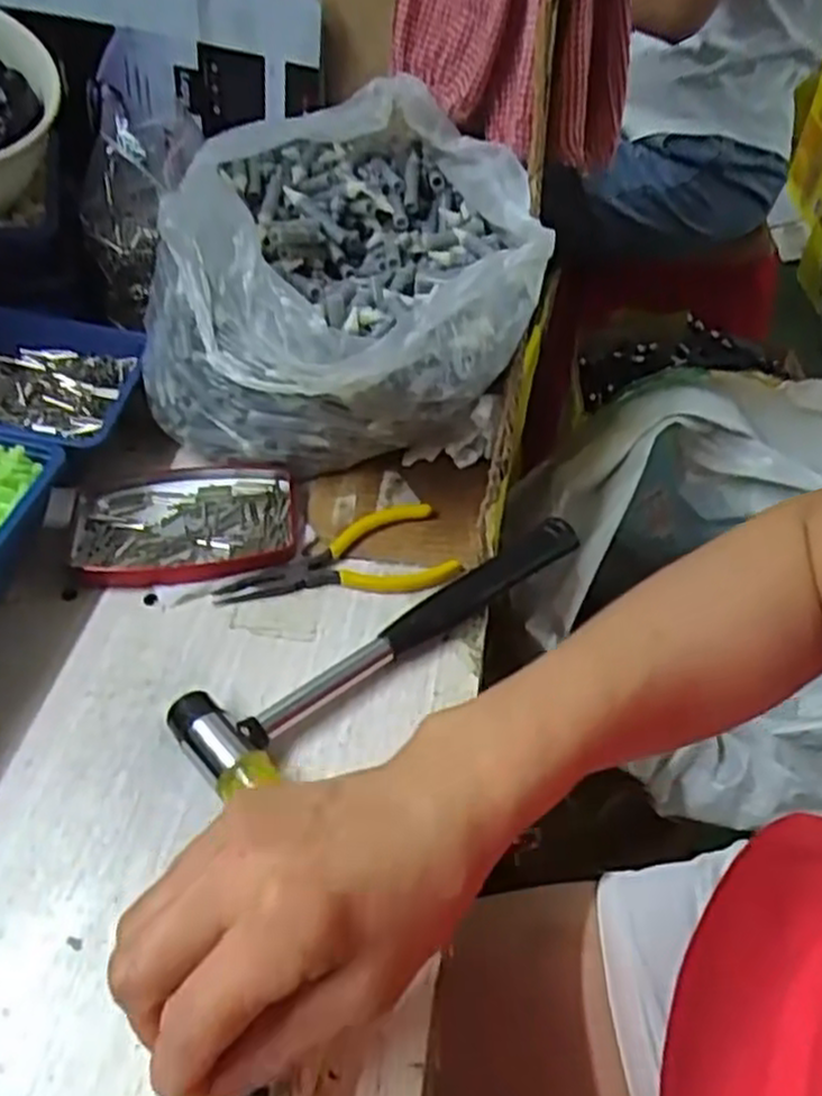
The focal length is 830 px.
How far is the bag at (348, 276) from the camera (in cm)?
50.3
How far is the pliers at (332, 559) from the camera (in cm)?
45.5
